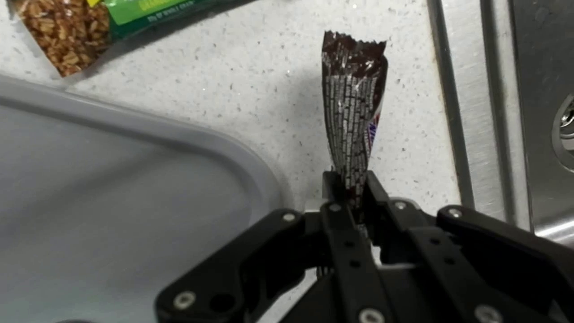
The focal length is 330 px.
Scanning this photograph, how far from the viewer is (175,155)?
0.653 feet

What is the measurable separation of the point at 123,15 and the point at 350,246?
0.145 metres

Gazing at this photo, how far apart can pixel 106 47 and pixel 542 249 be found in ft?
0.651

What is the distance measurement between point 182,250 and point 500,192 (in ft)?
0.718

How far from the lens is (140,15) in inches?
6.09

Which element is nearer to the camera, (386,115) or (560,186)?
(386,115)

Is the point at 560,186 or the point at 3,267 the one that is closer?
the point at 3,267

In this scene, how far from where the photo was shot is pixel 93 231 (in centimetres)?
21.1

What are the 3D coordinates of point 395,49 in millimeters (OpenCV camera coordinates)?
(62, -64, 192)

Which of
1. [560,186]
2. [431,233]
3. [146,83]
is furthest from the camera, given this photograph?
[560,186]

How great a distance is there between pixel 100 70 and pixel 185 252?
4.89 inches

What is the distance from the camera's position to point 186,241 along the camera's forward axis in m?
0.218

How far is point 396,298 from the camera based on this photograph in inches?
3.26

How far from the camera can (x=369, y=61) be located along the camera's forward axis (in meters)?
0.133

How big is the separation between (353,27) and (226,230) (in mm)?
149

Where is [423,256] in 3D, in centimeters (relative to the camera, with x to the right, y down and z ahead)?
(3.7, 2.7, 9.0)

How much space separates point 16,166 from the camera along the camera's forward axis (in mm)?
194

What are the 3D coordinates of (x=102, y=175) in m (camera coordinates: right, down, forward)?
(-0.114, 0.011, 0.199)

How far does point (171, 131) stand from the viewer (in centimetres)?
17.8

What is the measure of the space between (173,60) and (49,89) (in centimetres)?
6.3

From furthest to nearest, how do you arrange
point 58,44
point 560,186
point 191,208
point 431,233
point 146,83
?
point 560,186 > point 191,208 > point 146,83 > point 58,44 > point 431,233

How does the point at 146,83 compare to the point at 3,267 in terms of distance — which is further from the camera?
the point at 3,267

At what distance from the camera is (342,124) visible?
14.0 cm
